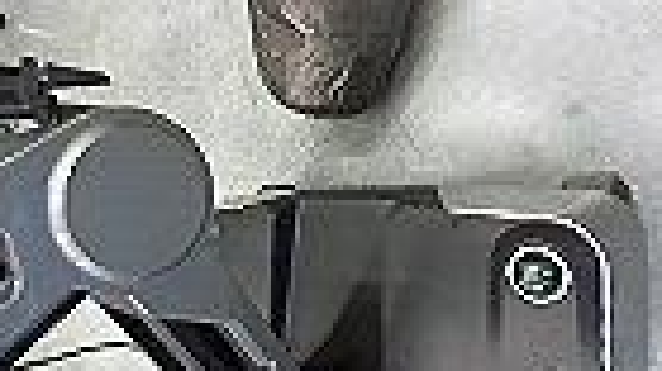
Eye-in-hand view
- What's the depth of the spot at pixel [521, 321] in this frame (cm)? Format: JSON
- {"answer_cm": 39.7}
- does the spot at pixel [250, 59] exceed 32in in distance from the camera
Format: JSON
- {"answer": true}
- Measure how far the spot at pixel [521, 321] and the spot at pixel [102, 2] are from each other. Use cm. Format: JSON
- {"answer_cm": 160.1}
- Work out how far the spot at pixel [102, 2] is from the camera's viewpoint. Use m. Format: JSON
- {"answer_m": 1.465}
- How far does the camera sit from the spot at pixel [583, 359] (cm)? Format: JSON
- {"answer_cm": 36.2}
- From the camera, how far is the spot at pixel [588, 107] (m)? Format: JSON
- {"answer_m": 0.592}
